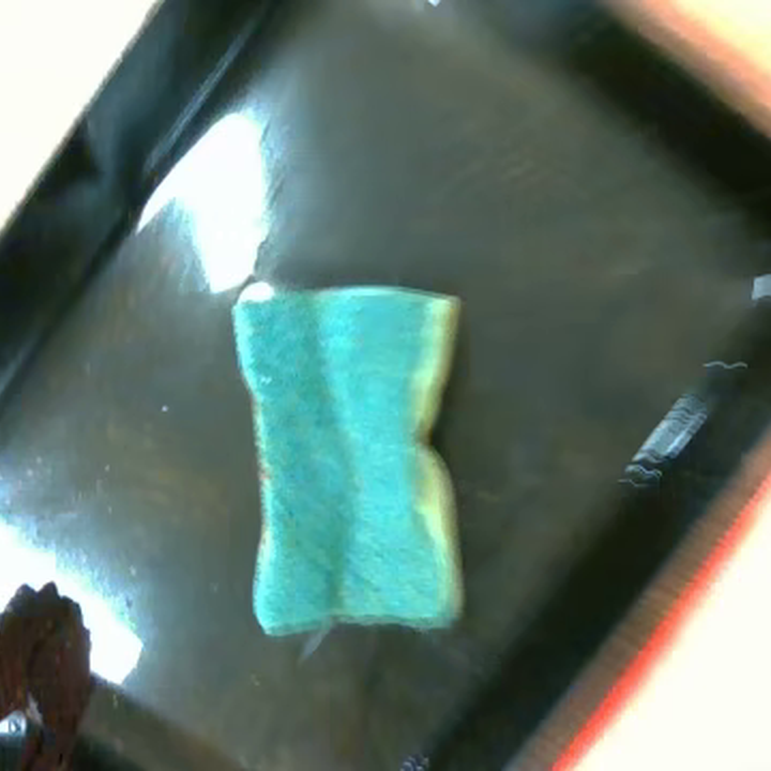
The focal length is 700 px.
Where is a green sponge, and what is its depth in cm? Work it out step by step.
Location: (343, 350)
Opposite edges: (260, 459), (437, 456)
Span in the image = sqrt((437 - 260)^2 + (459 - 456)^2) = 177 px
True span ≈ 5.0 cm
Distance from the camera = focal length * true span / span in the image = 700 * 5.0 / 177 = 19.8 cm
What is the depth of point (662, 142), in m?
0.199
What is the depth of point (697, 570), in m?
0.214
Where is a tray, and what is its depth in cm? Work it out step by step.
Location: (472, 150)
Opposite edges: (7, 229), (599, 646)
Span in the image = sqrt((599 - 7)^2 + (646 - 229)^2) = 724 px
True span ≈ 20.6 cm
Distance from the camera = focal length * true span / span in the image = 700 * 20.6 / 724 = 19.9 cm
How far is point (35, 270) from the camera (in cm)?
18.9
